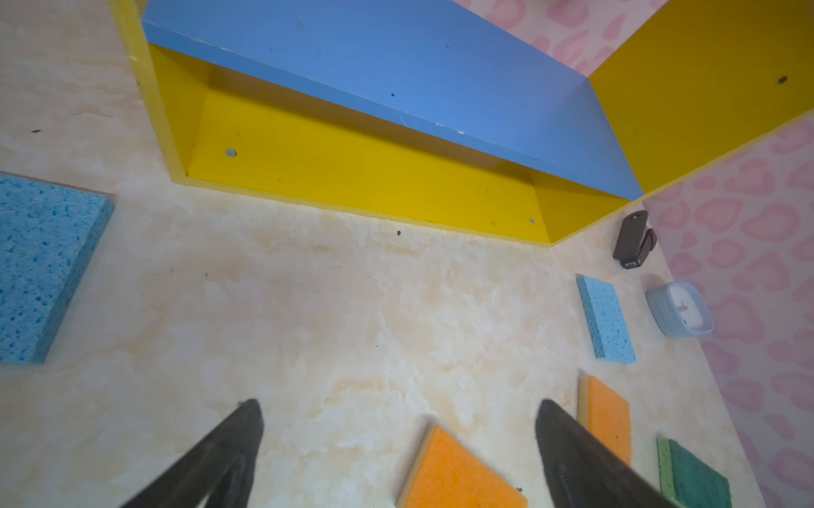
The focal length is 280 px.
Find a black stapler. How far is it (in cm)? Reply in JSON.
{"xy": [634, 240], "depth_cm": 54.4}
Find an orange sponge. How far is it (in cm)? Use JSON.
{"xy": [458, 475], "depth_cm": 25.4}
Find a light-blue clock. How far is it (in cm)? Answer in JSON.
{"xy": [681, 307], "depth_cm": 50.9}
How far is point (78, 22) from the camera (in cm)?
28.4
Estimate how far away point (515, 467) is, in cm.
30.1
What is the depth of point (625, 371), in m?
0.435
